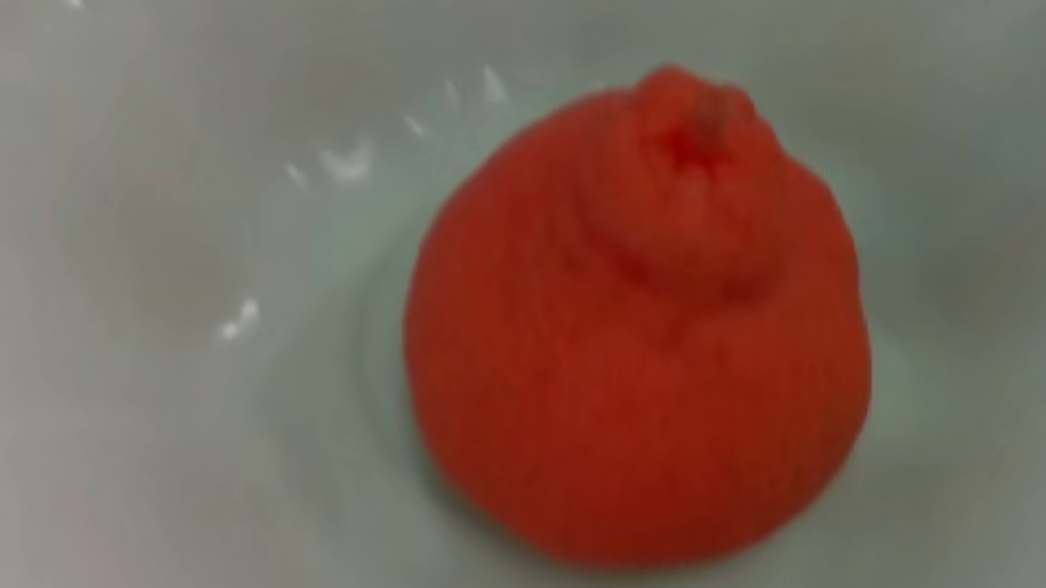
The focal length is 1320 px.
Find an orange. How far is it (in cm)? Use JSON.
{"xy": [641, 347], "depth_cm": 21.4}
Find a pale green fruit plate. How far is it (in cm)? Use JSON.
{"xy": [1044, 521], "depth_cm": 23.0}
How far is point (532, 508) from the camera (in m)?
0.227
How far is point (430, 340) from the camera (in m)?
0.233
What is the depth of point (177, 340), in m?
0.248
